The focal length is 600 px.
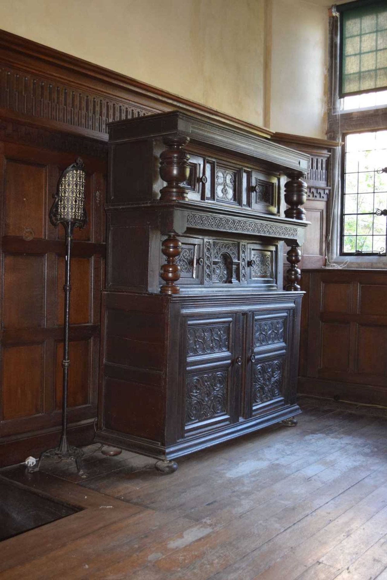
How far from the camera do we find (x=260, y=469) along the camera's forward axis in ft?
12.4

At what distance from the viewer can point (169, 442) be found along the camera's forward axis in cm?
371

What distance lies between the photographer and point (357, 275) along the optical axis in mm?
5758

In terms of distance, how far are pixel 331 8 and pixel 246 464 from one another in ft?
16.4

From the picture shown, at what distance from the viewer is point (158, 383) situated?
3.73 m

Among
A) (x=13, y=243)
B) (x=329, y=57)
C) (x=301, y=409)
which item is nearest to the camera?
(x=13, y=243)

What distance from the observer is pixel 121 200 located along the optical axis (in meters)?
3.97

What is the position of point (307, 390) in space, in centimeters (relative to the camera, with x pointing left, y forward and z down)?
(-116, 607, 102)

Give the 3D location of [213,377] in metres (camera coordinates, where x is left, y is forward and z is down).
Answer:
(-0.13, 4.11, 0.60)

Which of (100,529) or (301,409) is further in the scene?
(301,409)

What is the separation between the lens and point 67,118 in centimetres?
389

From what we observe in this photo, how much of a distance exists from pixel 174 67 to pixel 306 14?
2.23m

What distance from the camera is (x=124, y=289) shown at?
3938 millimetres

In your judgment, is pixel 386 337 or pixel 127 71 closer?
pixel 127 71

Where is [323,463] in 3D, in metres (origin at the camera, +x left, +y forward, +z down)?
(-0.86, 3.94, 1.15)

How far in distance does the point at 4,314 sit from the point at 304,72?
14.1 ft

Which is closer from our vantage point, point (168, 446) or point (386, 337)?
point (168, 446)

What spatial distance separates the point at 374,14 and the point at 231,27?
175cm

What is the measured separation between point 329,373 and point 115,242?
2.92 metres

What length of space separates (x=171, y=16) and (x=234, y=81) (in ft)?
3.27

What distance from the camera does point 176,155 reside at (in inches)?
144

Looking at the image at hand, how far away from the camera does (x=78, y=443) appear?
4.12 meters

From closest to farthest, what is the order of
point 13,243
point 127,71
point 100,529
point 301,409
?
point 100,529 < point 13,243 < point 127,71 < point 301,409
